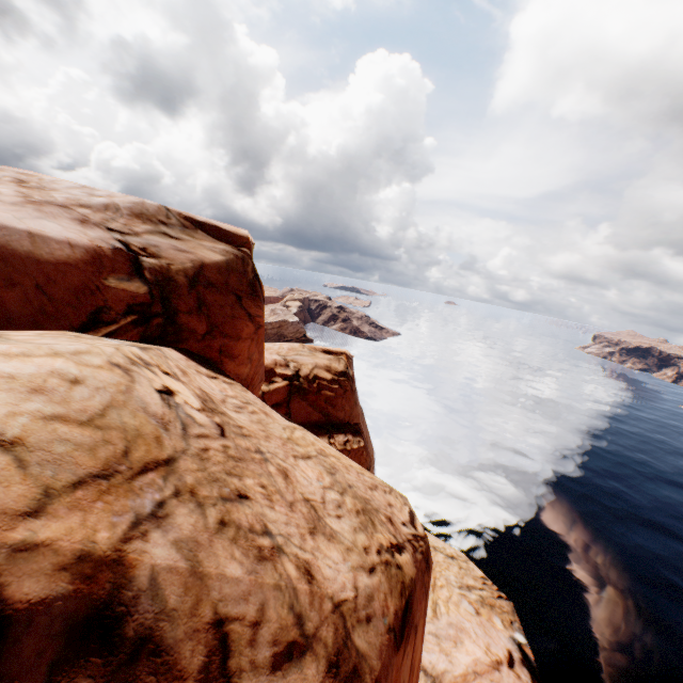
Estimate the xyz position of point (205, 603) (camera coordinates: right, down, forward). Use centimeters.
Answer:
(-127, 244, 319)

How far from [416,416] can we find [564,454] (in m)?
27.4

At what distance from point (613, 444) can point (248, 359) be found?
88.1 metres

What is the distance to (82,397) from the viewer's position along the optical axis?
394 cm

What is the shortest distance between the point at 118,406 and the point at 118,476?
3.70 feet

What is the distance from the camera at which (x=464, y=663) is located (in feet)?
37.0

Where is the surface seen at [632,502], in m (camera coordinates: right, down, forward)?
(43.99, 24.29, 51.66)

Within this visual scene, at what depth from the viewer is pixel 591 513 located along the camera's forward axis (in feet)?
155

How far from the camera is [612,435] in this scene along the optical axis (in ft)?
251

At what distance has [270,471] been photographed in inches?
237

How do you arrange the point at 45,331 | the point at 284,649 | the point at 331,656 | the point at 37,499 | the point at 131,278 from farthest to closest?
the point at 131,278, the point at 45,331, the point at 331,656, the point at 284,649, the point at 37,499

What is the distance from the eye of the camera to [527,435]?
2694 inches

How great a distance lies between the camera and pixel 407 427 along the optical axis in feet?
207

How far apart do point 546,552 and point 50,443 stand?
163 ft

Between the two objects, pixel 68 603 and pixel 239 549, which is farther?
pixel 239 549

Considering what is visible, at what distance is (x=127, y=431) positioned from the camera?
161 inches

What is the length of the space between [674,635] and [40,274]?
52206mm

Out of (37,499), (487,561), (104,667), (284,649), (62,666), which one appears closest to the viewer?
(62,666)

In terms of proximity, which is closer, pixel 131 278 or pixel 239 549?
pixel 239 549

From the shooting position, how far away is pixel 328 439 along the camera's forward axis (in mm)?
24375

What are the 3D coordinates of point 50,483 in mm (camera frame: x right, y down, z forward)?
(-2477, 1213, 2908)

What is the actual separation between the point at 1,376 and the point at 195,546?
260 centimetres

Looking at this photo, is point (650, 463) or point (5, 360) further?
point (650, 463)
